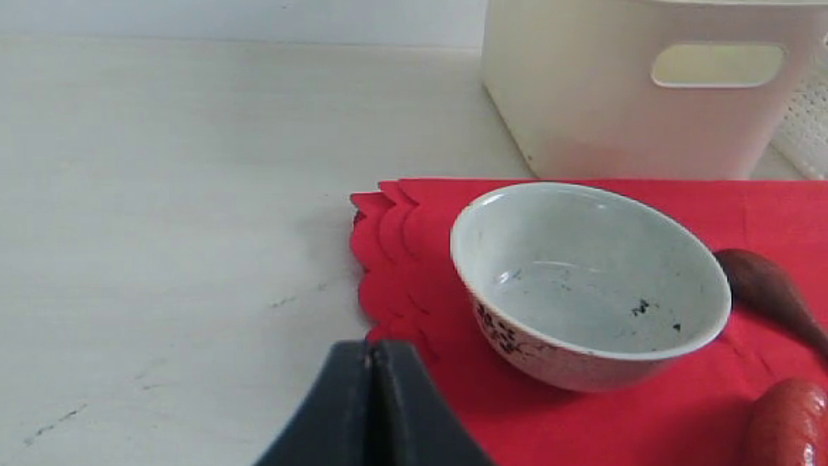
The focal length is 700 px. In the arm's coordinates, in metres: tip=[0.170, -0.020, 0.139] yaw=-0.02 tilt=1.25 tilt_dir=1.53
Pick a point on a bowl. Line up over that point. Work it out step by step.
Bowl: at (587, 280)
Where the gripper would land: below the image
Gap right in the image ≈ 0.121 m
Gap up in the image ≈ 0.191 m
Image right, in the arm's axes = (cos(yaw), sin(yaw)) = (cos(-0.02), sin(-0.02)) = (1.000, -0.020)
Image up, in the arm's axes = (-sin(yaw), cos(yaw)) = (0.020, 1.000)
Move = gap right × image right + gap up × image up = 0.121 × (1.000, -0.020) + 0.191 × (0.020, 1.000) = (0.125, 0.189) m
New position = tip + move = (0.170, -0.020) + (0.125, 0.189) = (0.295, 0.169) m
Length of the move = √(0.125² + 0.189²) = 0.227 m
Lined up before moving (within 0.02 m)? 0.227 ≥ 0.02, so no
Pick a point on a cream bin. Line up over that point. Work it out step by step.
Cream bin: at (644, 95)
Where the gripper would land: below the image
Gap right in the image ≈ 0.163 m
Gap up in the image ≈ 0.286 m
Image right, in the arm's axes = (cos(yaw), sin(yaw)) = (cos(-0.02), sin(-0.02)) = (1.000, -0.020)
Image up, in the arm's axes = (-sin(yaw), cos(yaw)) = (0.020, 1.000)
Move = gap right × image right + gap up × image up = 0.163 × (1.000, -0.020) + 0.286 × (0.020, 1.000) = (0.169, 0.283) m
New position = tip + move = (0.170, -0.020) + (0.169, 0.283) = (0.339, 0.263) m
Length of the move = √(0.169² + 0.283²) = 0.330 m
Lined up before moving (within 0.02 m)? 0.330 ≥ 0.02, so no
